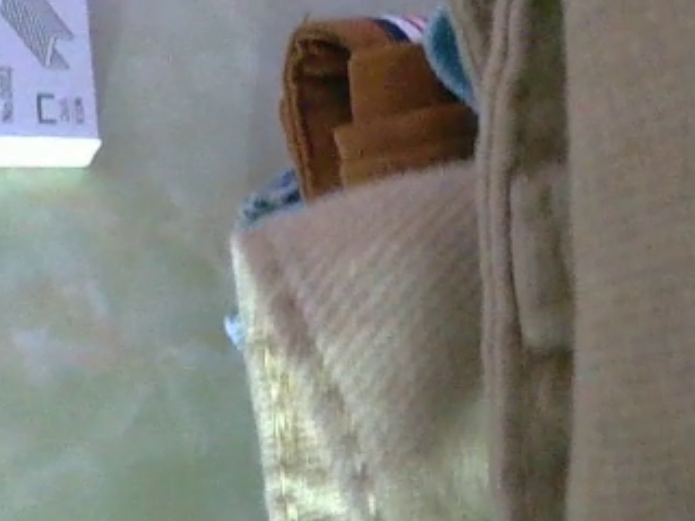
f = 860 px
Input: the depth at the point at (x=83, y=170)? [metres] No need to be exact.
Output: 0.20 m
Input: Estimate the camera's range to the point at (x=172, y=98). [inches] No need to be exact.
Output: 9 in
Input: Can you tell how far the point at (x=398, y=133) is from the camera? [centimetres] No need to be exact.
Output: 13 cm
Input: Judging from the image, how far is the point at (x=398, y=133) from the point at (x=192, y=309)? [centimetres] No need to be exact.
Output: 10 cm
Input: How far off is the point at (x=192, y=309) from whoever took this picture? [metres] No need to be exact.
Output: 0.21 m
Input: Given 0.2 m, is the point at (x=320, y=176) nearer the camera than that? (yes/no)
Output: yes
